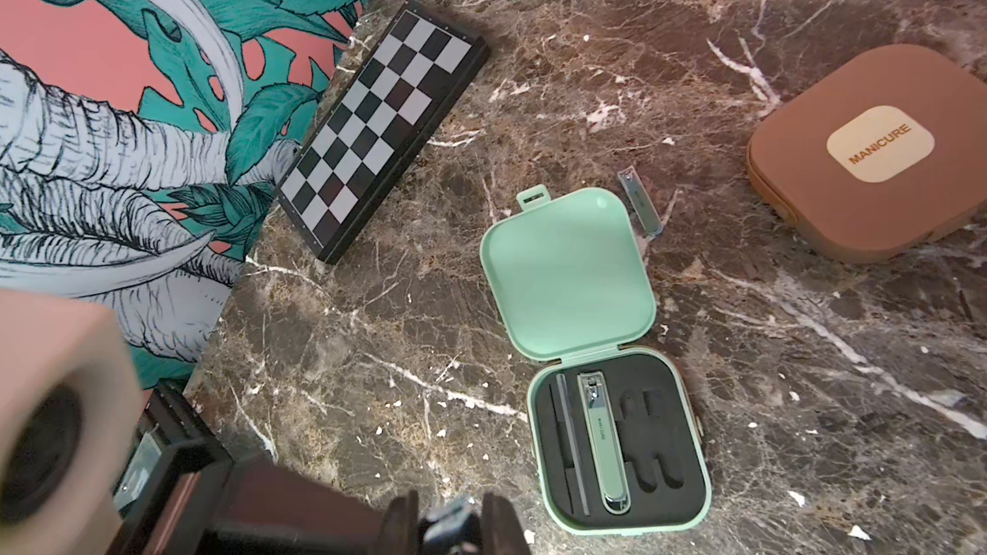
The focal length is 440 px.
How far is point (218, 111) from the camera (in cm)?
57.9
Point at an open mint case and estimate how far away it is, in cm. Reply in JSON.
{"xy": [571, 273], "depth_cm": 31.6}
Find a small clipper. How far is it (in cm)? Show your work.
Pixel: (640, 200)
Endpoints: (625, 169), (657, 235)
Apparent span = sqrt((657 - 625)**2 + (235 - 169)**2) = 73 px
Physical span ~ 5.7 cm
Distance from the camera = focal length * physical span / apparent span = 440 * 5.7 / 73 = 34.4 cm
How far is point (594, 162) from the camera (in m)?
0.382
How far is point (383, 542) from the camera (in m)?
0.077
